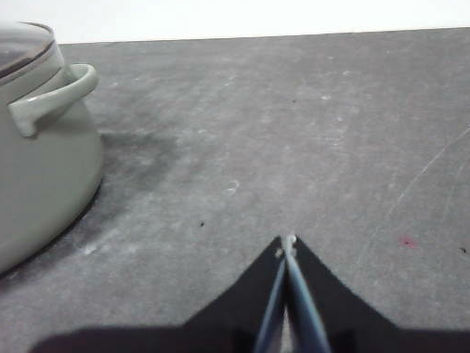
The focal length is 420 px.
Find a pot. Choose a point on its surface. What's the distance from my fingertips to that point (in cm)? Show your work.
Where the fingertips would meet: at (286, 246), depth ≈ 13.4 cm
Pot: at (29, 177), depth ≈ 28.6 cm
Ahead = object depth - fingertip depth = 28.6 - 13.4 = 15.2 cm
Right of the fingertips ≈ -17.5 cm
Down from the fingertips ≈ -1.8 cm
Straight-line distance = sqrt(ahead^2 + right^2 + down^2) = sqrt(15.2^2 + (-17.5)^2 + (-1.8)^2) = 23.2 cm
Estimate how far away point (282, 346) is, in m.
0.240
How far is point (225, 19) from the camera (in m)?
0.788
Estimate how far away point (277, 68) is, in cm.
63.0
